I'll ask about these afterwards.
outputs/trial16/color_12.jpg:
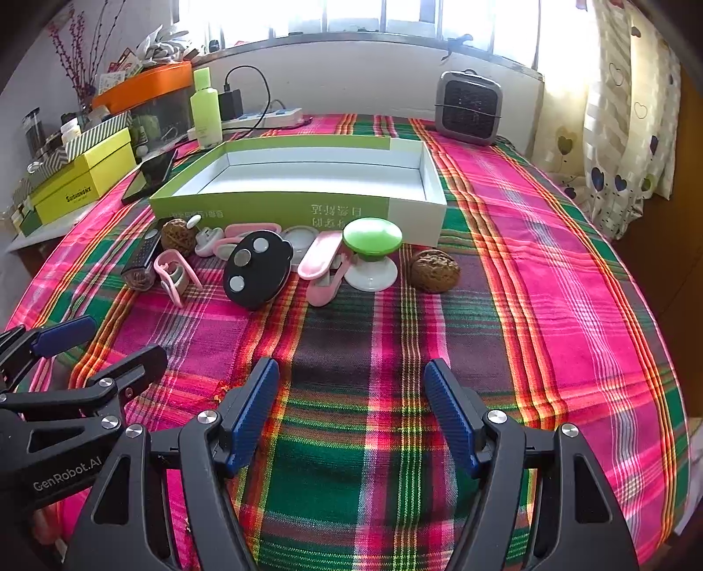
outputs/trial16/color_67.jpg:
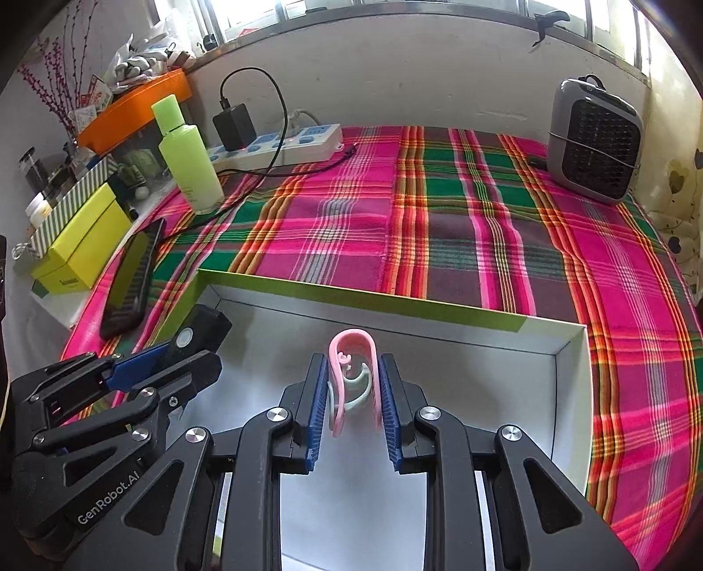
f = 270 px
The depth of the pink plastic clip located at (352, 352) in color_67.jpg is 0.127 m.
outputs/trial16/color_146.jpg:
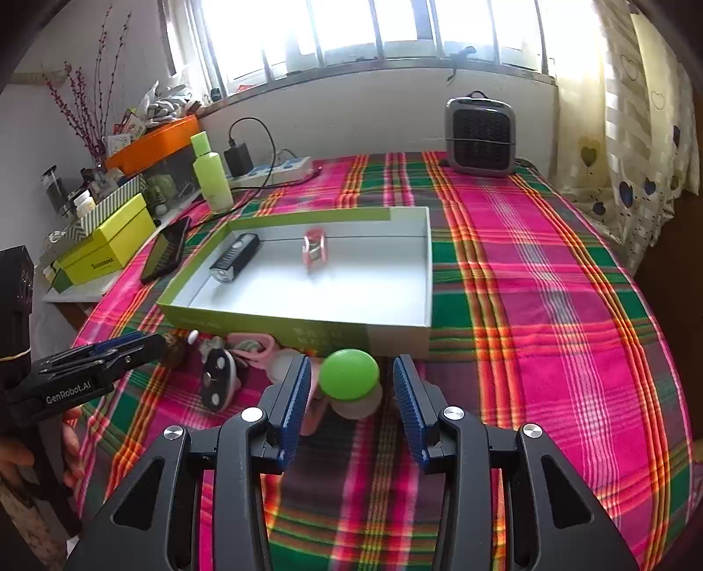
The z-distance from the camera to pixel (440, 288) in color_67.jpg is 0.169 m.
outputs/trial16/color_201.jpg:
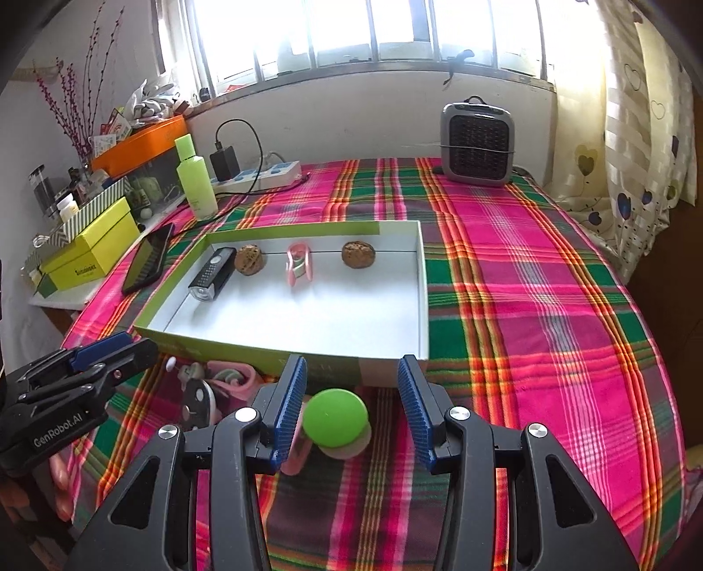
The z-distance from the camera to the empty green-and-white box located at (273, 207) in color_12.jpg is 0.175 m.
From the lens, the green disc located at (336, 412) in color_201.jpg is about 0.128 m away.
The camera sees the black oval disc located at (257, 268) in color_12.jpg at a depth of 0.145 m.
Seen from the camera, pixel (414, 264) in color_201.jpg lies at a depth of 0.243 m.
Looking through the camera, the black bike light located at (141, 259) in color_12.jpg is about 0.146 m away.
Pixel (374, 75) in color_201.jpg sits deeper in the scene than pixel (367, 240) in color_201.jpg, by 0.188 m.
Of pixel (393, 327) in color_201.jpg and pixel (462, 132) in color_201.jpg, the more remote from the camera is pixel (462, 132) in color_201.jpg.
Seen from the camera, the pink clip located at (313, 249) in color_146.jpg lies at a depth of 0.265 m.
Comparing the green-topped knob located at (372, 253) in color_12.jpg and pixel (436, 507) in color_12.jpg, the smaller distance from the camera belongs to pixel (436, 507) in color_12.jpg.
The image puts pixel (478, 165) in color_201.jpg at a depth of 0.344 m.
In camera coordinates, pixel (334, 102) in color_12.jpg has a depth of 0.553 m.
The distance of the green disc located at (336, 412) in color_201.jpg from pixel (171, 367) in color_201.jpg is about 0.127 m.
